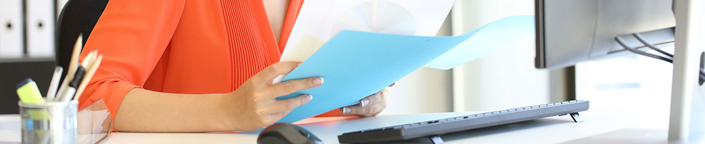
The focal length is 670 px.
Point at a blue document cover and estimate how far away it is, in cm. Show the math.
Location: (372, 64)
Edges: (277, 98), (531, 15)
Span in the image = √((531 - 277)² + (98 - 15)²) = 267 px
Physical span ≈ 43.0 cm
Depth = focal length · physical span / span in the image = 670 · 43.0 / 267 = 107.9 cm
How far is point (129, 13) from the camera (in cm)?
151.4
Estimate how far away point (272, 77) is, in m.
1.13
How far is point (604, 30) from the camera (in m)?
1.12
